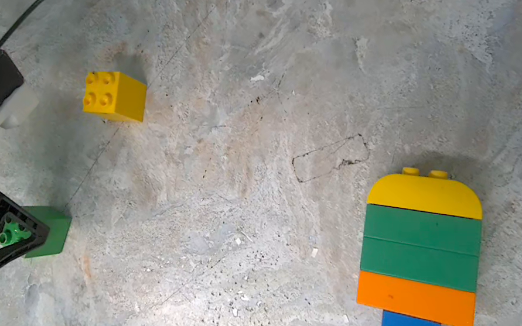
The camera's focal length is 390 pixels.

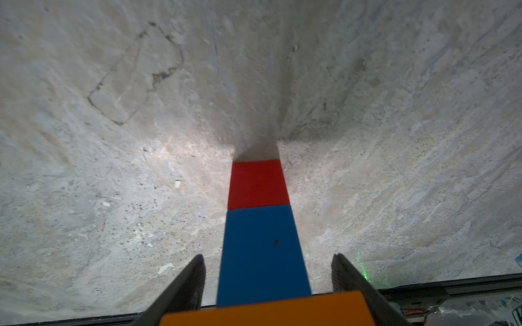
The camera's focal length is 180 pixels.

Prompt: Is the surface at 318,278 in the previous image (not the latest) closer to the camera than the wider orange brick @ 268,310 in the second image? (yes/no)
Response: no

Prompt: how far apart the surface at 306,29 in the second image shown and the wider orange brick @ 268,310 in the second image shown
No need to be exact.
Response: approx. 11cm

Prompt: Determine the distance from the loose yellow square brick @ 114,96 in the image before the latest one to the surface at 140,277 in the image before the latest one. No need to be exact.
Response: approx. 14cm

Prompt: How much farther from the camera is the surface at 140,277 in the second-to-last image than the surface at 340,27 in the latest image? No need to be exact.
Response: 24cm

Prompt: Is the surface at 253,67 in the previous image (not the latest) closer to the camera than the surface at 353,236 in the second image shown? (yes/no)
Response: no

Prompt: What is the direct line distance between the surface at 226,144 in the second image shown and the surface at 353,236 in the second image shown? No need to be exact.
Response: approx. 15cm

